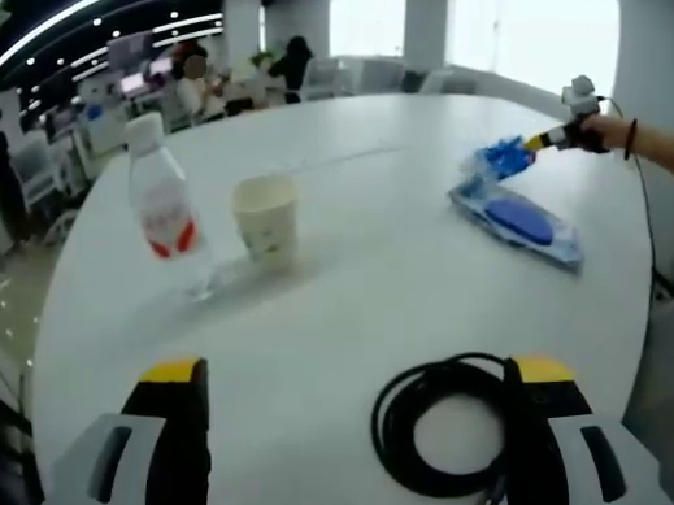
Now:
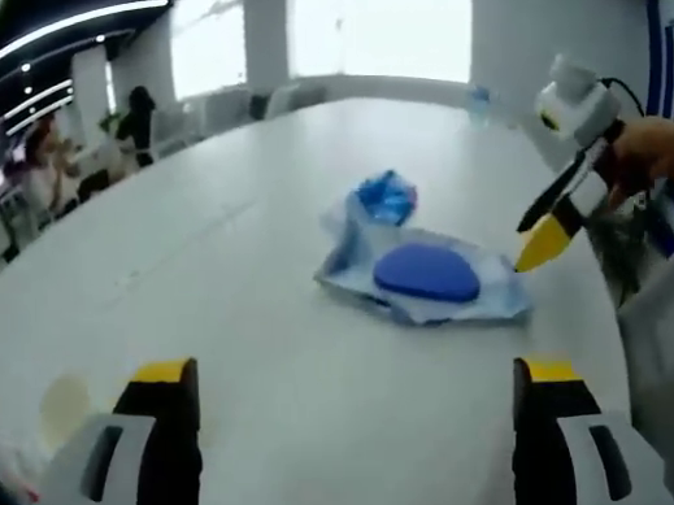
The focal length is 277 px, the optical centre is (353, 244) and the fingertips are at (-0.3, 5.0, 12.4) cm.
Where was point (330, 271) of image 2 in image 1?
[458, 192]
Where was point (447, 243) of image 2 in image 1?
[541, 211]
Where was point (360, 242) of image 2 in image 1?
[481, 187]
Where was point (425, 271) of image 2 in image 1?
[519, 218]
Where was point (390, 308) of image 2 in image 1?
[489, 225]
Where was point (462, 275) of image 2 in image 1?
[543, 229]
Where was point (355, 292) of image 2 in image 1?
[470, 209]
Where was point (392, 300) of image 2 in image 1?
[492, 223]
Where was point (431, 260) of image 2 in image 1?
[525, 214]
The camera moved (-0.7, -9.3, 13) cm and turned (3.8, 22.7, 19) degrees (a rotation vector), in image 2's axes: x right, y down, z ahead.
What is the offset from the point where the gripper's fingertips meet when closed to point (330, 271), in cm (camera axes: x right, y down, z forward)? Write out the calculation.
In image 1: (458, 192)
Lens distortion: too large to triangulate
Depth by eye ≈ 26.8 cm
Right of the camera = (x - centre x) · depth / focal length = (330 - 353) · 26.8 / 277 = -2.2 cm
Down from the camera = (y - centre y) · depth / focal length = (271 - 244) · 26.8 / 277 = 2.6 cm
From the fingertips = (right, down, depth) - fingertips = (-2.2, 2.6, 26.8) - (-0.3, 5.0, 12.4) = (-1.9, -2.4, 14.4) cm
Between the fingers? no
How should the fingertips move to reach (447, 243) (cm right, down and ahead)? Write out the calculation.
In image 1: (541, 211)
Lens distortion: too large to triangulate
Depth by eye ≈ 31.2 cm
Right of the camera ≈ 11.0 cm
Down from the camera ≈ -0.1 cm
From the fingertips = (right, down, depth) - fingertips = (11.0, -0.1, 31.2) - (-0.3, 5.0, 12.4) = (11.3, -5.1, 18.8) cm
Between the fingers? no
